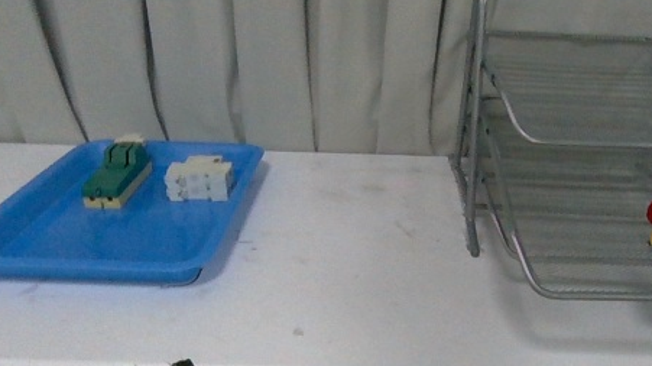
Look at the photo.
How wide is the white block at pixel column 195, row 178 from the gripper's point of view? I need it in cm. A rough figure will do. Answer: About 8 cm
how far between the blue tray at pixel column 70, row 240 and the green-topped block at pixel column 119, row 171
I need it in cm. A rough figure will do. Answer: About 12 cm
